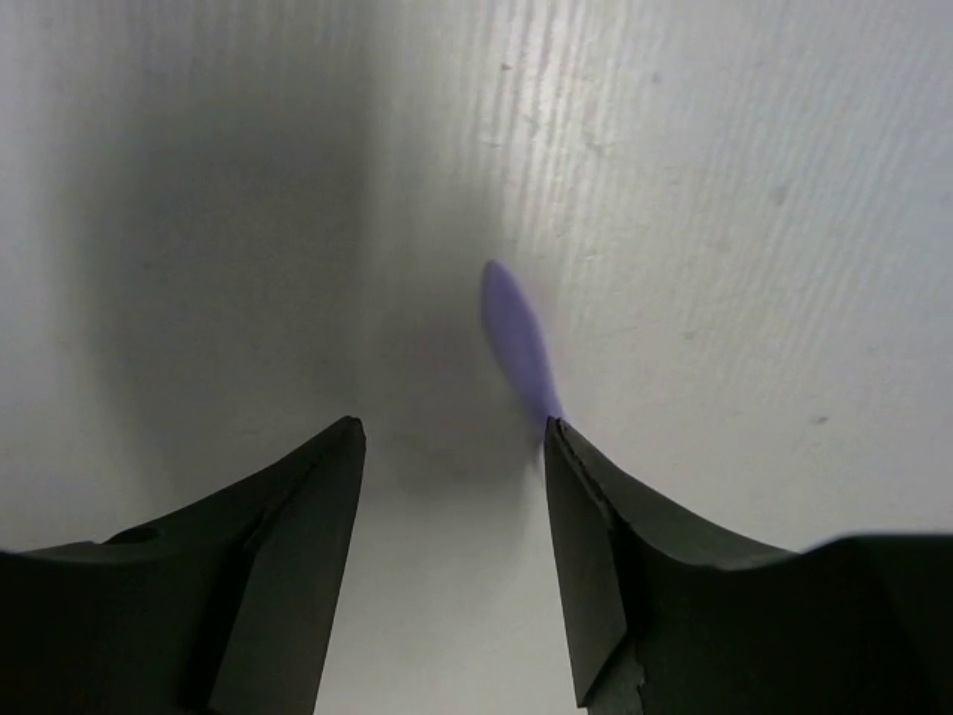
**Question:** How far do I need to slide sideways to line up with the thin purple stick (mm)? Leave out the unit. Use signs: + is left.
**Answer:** -16

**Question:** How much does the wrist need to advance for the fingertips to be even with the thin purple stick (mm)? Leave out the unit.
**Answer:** 19

